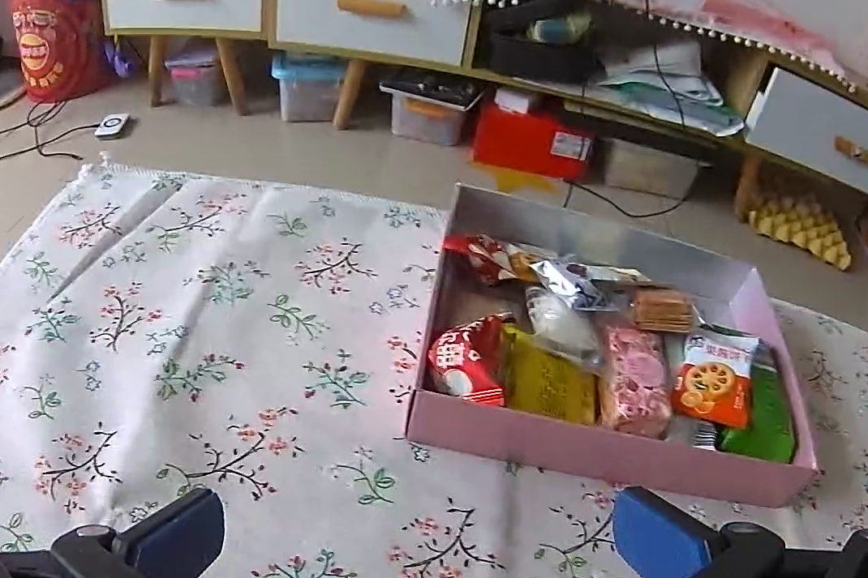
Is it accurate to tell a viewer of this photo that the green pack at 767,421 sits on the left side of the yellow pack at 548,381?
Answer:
no
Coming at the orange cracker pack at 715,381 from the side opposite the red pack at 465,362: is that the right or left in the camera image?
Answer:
right
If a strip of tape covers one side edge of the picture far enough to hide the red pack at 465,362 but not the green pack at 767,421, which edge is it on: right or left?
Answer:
left
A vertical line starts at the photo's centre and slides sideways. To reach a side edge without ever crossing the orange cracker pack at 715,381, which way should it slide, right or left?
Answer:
left
